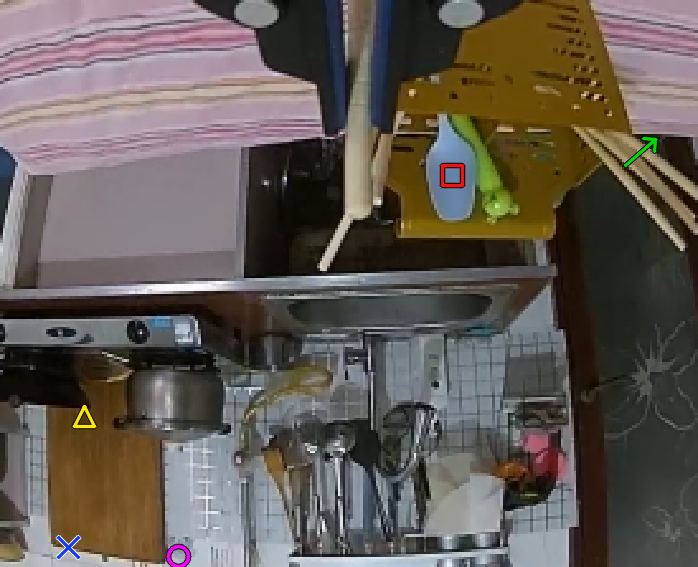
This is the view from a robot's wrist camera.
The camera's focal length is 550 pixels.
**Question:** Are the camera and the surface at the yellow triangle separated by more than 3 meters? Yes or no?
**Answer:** No.

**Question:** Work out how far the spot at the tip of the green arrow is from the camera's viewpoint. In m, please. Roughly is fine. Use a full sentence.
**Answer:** From where the picture was taken, the spot at the tip of the green arrow is about 1.7 meters away.

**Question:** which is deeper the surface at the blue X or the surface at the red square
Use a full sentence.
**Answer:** In terms of distance to the camera, between the surface at the blue X and the surface at the red square the larger belongs to the surface at the blue X.

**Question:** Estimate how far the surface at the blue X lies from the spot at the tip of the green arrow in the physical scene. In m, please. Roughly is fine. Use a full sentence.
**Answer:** The straight-line distance between the spot at the tip of the green arrow and the surface at the blue X is 2.5 meters.

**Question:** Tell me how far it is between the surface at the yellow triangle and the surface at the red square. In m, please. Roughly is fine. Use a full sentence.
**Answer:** As the crow flies, the surface at the yellow triangle to the surface at the red square is 1.6 meters.

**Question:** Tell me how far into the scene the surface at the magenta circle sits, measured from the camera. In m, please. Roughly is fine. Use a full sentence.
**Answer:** The depth of the surface at the magenta circle is 1.5 meters.

